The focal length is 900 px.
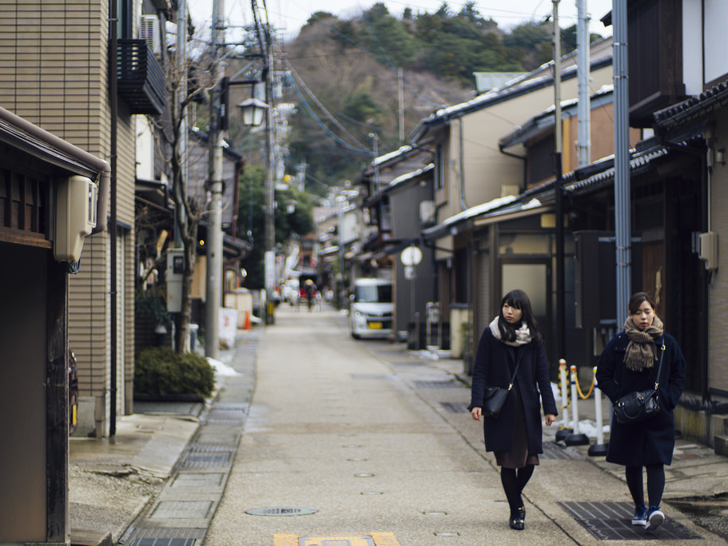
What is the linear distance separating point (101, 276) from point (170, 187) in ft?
24.5

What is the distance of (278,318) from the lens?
4988 cm

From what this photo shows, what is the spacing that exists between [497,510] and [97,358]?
18.1 feet

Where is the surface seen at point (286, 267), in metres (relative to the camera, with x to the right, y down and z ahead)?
(-6.44, -0.47, 75.15)

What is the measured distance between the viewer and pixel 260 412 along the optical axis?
1448 centimetres

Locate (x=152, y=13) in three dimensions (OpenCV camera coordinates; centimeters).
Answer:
(-353, -433, 1512)

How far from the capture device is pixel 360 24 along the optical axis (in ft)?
91.8

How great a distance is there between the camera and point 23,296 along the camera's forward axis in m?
5.68

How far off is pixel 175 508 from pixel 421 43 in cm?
2266

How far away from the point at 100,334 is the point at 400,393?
24.4 feet

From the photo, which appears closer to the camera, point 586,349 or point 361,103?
point 586,349

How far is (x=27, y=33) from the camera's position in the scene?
1056cm

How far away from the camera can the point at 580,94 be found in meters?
16.5

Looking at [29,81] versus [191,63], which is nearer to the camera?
[29,81]

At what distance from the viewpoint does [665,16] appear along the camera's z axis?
12.3 m

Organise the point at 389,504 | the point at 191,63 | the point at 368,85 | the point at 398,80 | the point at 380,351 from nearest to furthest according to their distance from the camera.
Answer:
the point at 389,504, the point at 191,63, the point at 380,351, the point at 398,80, the point at 368,85

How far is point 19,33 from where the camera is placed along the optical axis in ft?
34.6

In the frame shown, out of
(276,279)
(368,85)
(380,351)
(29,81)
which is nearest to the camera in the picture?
(29,81)

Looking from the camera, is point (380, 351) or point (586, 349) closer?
point (586, 349)

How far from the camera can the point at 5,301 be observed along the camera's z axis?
5.71 metres

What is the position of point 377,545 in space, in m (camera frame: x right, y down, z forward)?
(0.10, 1.96, 6.49)

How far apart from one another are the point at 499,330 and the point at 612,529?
5.78 ft

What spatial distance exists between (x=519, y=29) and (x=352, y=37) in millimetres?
7244
